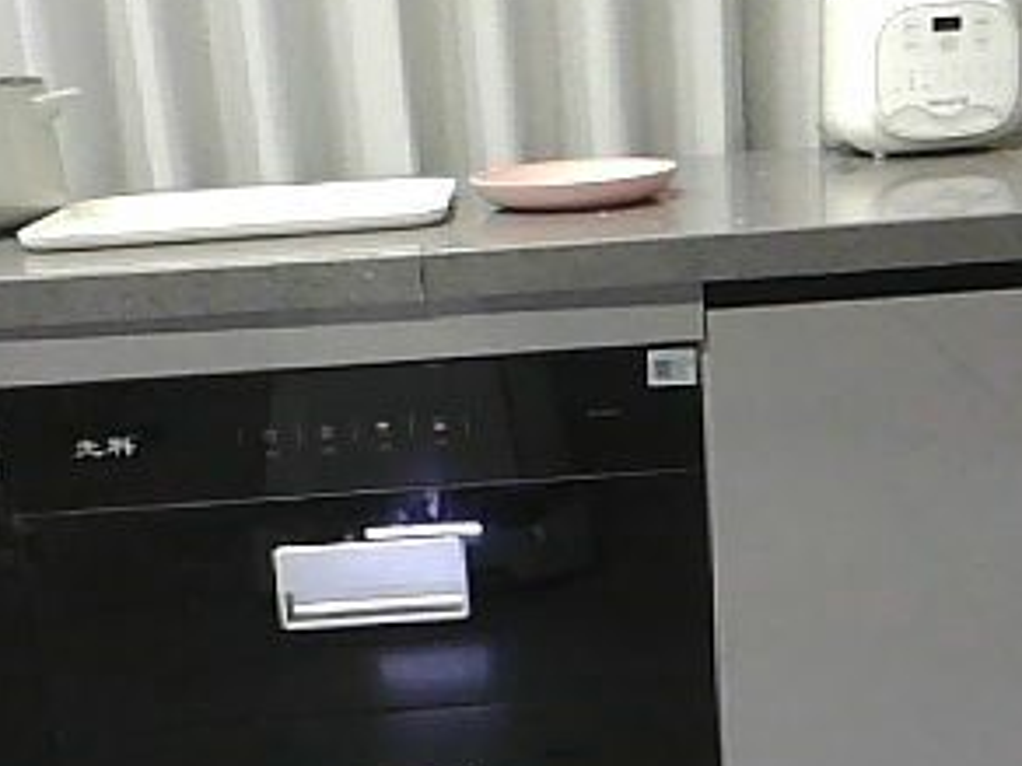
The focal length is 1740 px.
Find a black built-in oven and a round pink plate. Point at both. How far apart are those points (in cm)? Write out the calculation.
Black built-in oven: at (383, 613), depth ≈ 150.1 cm
Round pink plate: at (561, 183), depth ≈ 153.9 cm
Offset in the image plane ≈ 41.0 cm
Depth offset = 153.9 − 150.1 = 3.8 cm
Distance = √(offset in the image plane² + depth offset²) = √(41.0² + 3.8²) = 41.2 cm
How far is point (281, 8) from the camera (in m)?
1.923
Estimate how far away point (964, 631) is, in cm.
152.3
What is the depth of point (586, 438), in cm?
145.5
